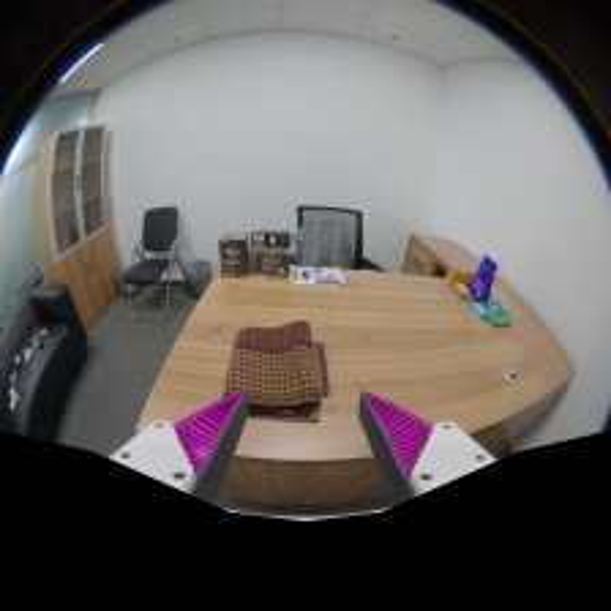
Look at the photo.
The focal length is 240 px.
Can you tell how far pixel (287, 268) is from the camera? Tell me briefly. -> The camera depth at pixel (287, 268) is 822mm.
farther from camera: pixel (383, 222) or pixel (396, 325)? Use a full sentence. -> Of pixel (383, 222) and pixel (396, 325), the camera is farther from pixel (383, 222).
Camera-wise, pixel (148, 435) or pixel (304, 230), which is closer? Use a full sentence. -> Between pixel (148, 435) and pixel (304, 230), the one closer to the camera is pixel (148, 435).
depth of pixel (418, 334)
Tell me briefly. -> From the viewpoint of this photo, pixel (418, 334) is 629mm away.
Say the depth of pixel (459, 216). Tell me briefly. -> Pixel (459, 216) is at a depth of 1576mm.
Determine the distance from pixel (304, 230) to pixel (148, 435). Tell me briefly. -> The distance separating pixel (304, 230) and pixel (148, 435) is roughly 1315mm.
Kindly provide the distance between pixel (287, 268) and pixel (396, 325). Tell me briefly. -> The real-world distance between pixel (287, 268) and pixel (396, 325) is approximately 411mm.
